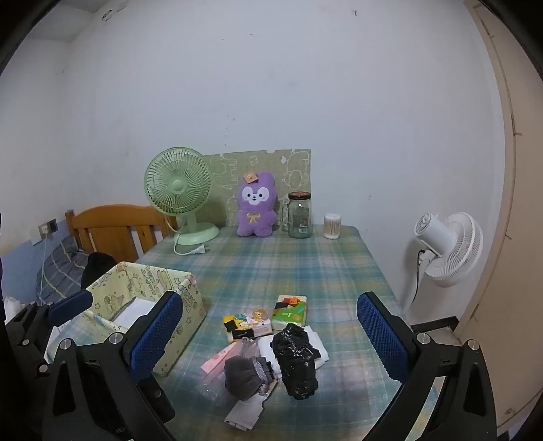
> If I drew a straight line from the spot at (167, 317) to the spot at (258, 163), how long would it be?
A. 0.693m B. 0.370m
A.
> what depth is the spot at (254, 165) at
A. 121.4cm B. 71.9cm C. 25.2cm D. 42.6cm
B.
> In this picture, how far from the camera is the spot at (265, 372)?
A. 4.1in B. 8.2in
B.
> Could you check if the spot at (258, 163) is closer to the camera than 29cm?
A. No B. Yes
A.
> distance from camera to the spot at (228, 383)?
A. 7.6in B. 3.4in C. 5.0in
A.
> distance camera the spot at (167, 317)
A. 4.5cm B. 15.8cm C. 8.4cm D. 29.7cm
C.
